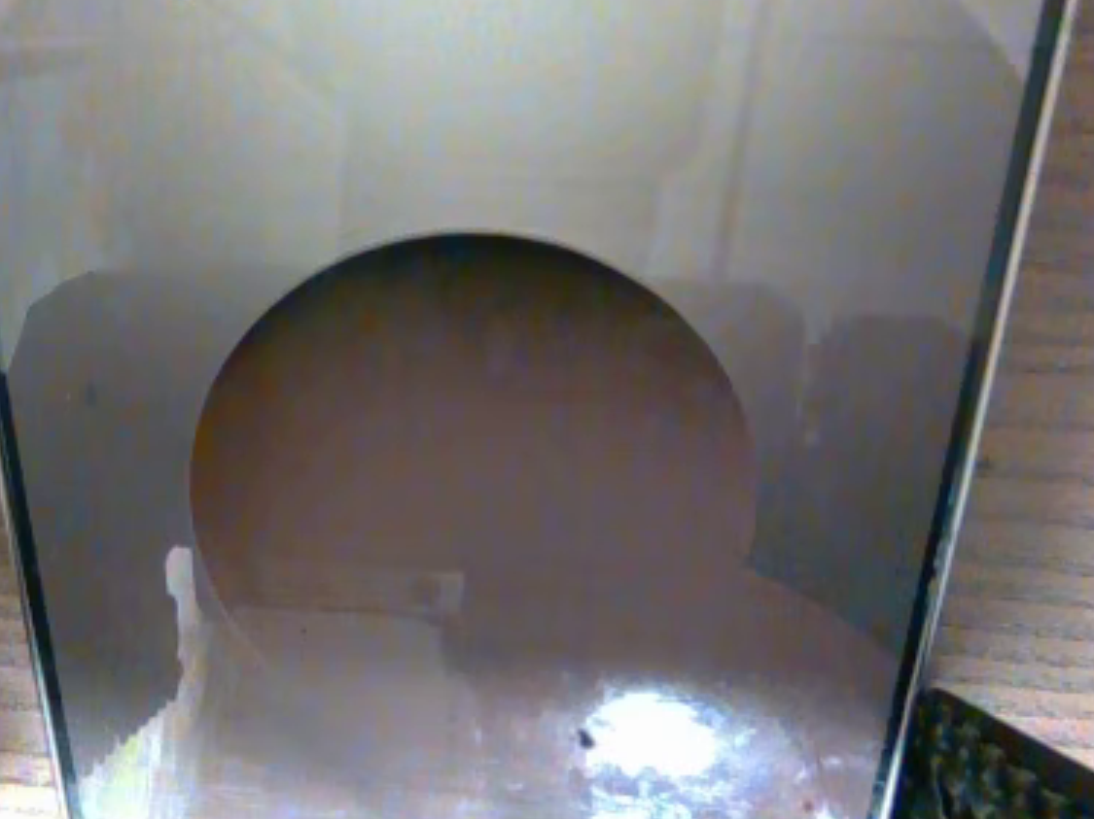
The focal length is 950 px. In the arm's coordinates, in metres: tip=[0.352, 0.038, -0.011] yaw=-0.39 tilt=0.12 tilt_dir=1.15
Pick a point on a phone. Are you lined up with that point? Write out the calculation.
Phone: at (488, 316)
Going straight down, the gripper lands at: (425, 739)
Gap right in the picture ~ 0.004 m
Gap up in the picture ~ 0.045 m
Picture right, in the arm's axes = (cos(yaw), sin(yaw)) = (cos(-0.39), sin(-0.39)) = (0.925, -0.380)
Picture up, in the arm's axes = (-sin(yaw), cos(yaw)) = (0.380, 0.925)
Move = gap right * picture right + gap up * picture up = 0.004 * (0.925, -0.380) + 0.045 * (0.380, 0.925) = (0.021, 0.040) m
Goal = tip + move = (0.352, 0.038) + (0.021, 0.040) = (0.373, 0.078) m
Distance to move = sqrt(0.021**2 + 0.040**2) = 0.045 m
Lined up (within 0.02 m)? 0.045 >= 0.02, so no
